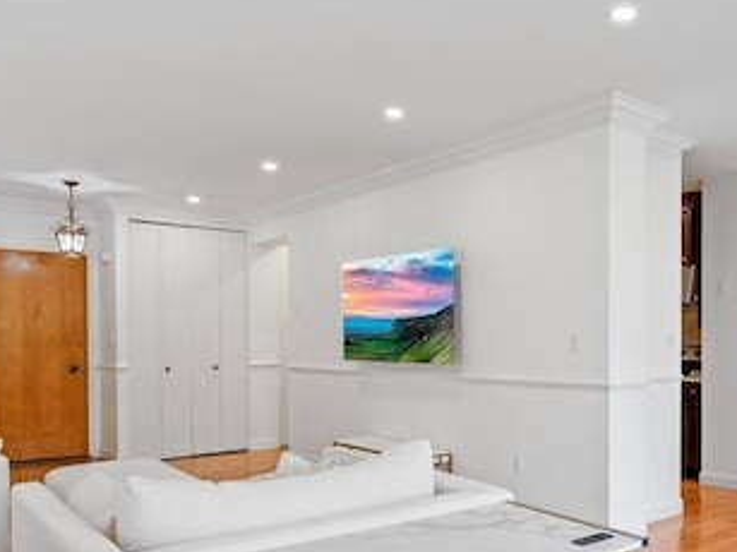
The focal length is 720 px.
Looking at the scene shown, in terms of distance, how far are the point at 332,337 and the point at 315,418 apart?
823 millimetres

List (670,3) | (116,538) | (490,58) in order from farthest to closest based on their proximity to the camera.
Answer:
1. (490,58)
2. (670,3)
3. (116,538)

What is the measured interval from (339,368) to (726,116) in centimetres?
375

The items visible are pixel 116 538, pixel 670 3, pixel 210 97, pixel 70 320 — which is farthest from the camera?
pixel 70 320

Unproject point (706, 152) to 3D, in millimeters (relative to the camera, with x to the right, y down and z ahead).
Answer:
(2370, -872, 4802)

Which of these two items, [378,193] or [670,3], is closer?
[670,3]

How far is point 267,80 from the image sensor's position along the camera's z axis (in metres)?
3.94

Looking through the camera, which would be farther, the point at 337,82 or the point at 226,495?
the point at 337,82

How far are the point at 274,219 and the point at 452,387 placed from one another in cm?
323

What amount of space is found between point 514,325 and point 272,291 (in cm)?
425

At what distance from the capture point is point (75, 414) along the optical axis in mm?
7898

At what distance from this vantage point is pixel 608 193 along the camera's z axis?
3864mm

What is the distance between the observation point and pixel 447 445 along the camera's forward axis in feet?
16.4

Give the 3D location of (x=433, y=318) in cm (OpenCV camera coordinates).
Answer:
(47, 30, 505)

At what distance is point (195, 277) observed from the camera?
311 inches

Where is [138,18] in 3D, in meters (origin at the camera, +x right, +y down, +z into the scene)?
(-0.89, -1.03, 3.28)

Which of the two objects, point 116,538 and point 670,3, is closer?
point 116,538

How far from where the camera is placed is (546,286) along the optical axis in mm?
4262

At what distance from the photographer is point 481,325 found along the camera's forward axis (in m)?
4.76

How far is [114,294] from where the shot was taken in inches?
296

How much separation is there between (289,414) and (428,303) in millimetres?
2713

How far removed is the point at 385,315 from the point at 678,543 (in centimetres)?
268

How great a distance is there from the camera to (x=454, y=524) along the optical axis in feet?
6.11
